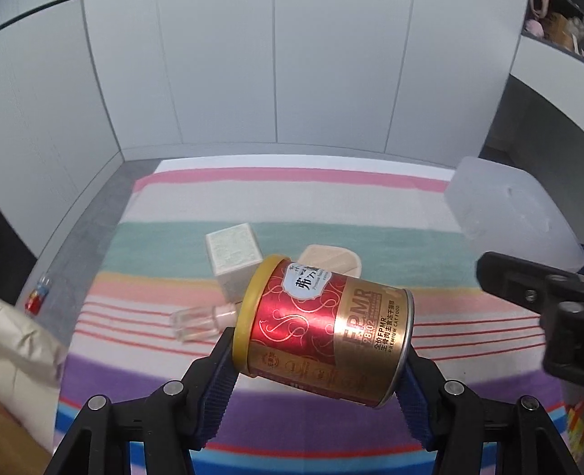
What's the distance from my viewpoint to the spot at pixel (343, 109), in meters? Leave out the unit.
1.018
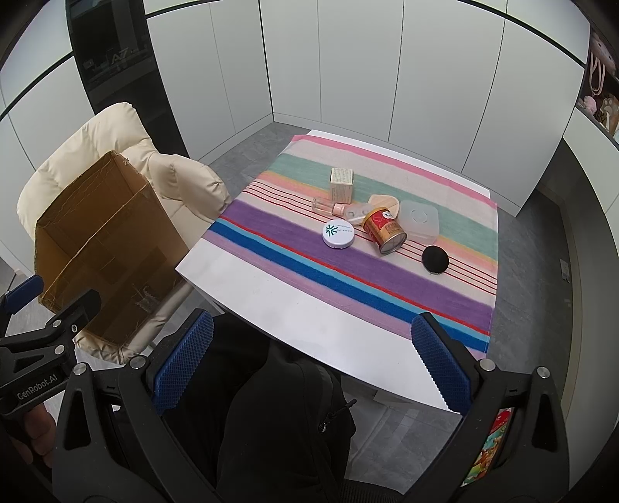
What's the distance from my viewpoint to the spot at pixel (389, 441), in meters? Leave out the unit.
0.552
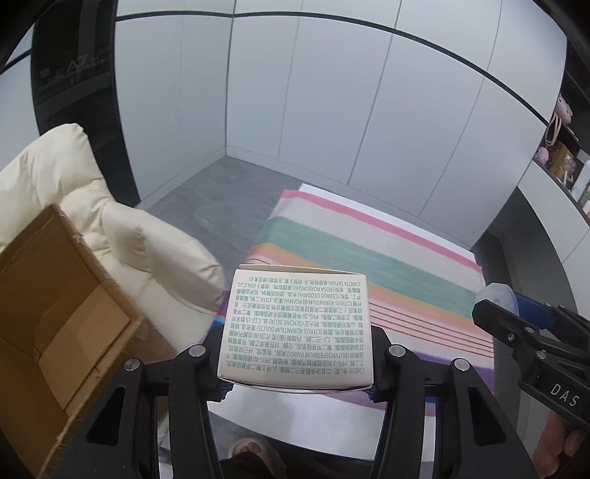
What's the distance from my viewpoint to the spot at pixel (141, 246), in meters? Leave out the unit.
0.344
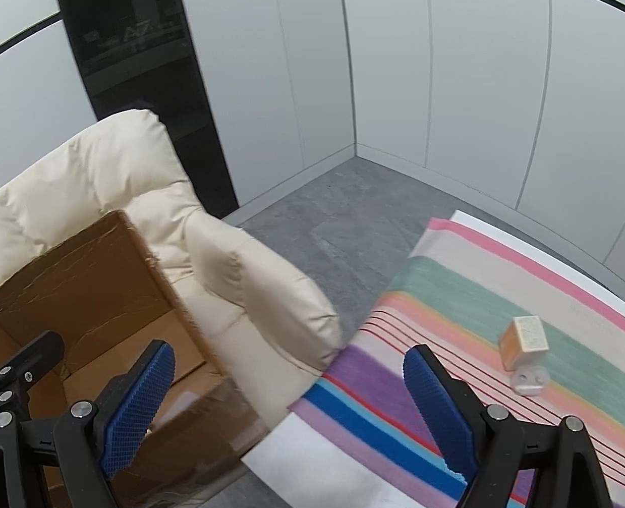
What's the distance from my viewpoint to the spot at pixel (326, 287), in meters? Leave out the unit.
1.045
